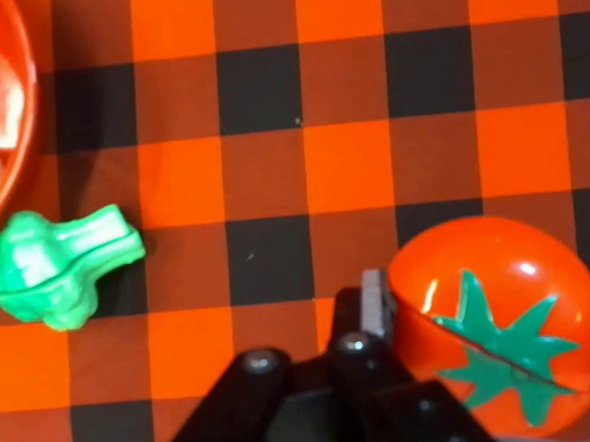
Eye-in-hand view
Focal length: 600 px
I want to know how far point (268, 86) is from the camera. Measure in cm. Digits only.
Answer: 29.0
Point (310, 179) is how far from point (534, 330) in cm? Digits only.
Answer: 16.4
Along the viewing direction, how far away is the green toy broccoli in cm? Digits only. It may not be in the frame, in which case answer 'NOT_FOUND'.
Answer: 26.6
